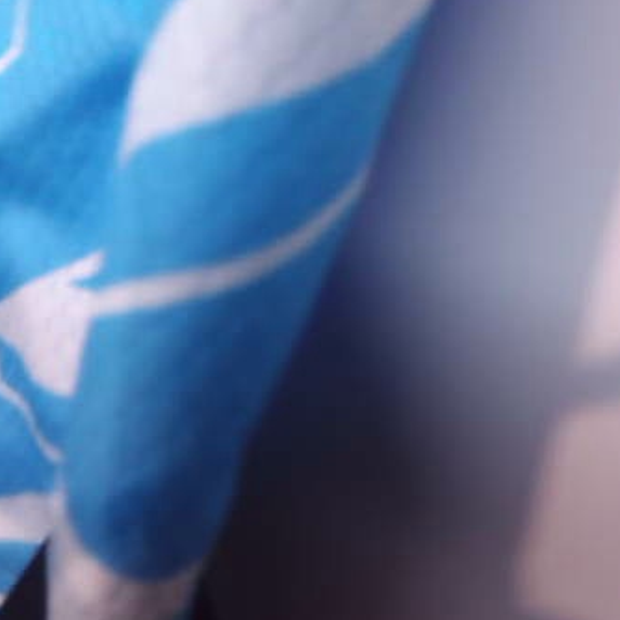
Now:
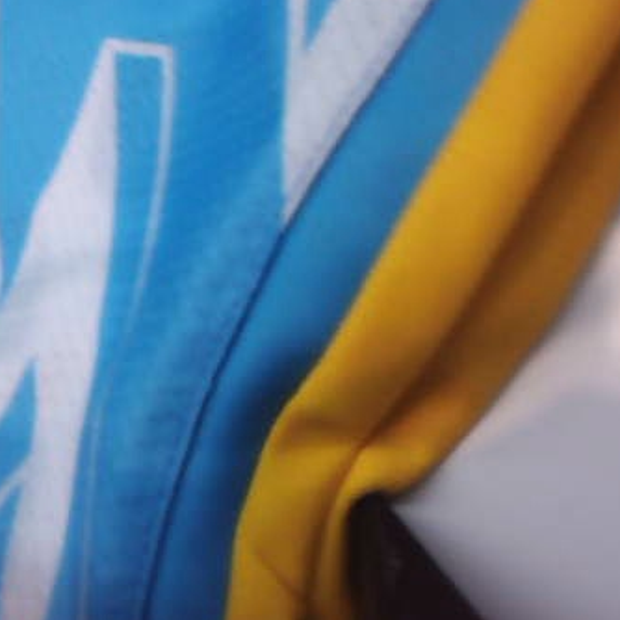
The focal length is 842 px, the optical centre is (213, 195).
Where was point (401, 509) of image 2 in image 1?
on the gripper
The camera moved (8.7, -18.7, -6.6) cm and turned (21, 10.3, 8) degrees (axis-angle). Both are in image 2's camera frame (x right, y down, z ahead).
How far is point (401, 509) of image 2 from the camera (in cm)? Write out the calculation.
In image 1: it moves with the camera, so can't triangulate
Depth by eye ≈ 9.8 cm
